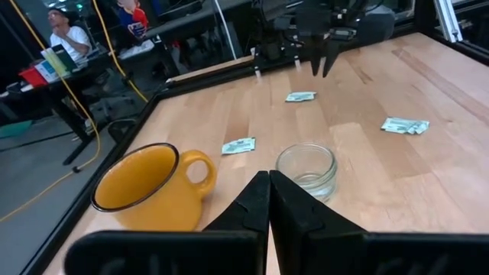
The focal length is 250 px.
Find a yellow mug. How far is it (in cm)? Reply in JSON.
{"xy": [165, 193], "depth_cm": 27.9}
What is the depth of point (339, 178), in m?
0.332
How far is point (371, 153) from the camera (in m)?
0.350
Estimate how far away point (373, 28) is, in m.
0.357
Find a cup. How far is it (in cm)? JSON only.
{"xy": [306, 161], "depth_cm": 33.0}
